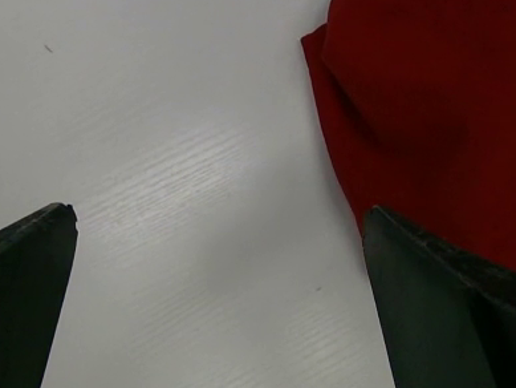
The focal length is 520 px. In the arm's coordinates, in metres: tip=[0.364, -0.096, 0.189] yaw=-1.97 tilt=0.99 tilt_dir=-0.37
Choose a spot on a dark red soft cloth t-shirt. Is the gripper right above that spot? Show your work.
Dark red soft cloth t-shirt: pixel (483, 57)
Going straight down, the gripper lands at: (243, 210)
Offset right in the picture ≈ 0.139 m
Offset up in the picture ≈ 0.086 m
Picture right, in the arm's axes = (cos(yaw), sin(yaw)) = (cos(-1.97), sin(-1.97)) = (-0.389, -0.921)
Picture up, in the arm's axes = (-sin(yaw), cos(yaw)) = (0.921, -0.389)
Move = offset right × picture right + offset up × picture up = 0.139 × (-0.389, -0.921) + 0.086 × (0.921, -0.389) = (0.025, -0.161) m
Goal = tip + move = (0.364, -0.096) + (0.025, -0.161) = (0.389, -0.257) m
Distance to move = √(0.025² + (-0.161)²) = 0.163 m
Lined up (within 0.02 m)? 0.163 ≥ 0.02, so no
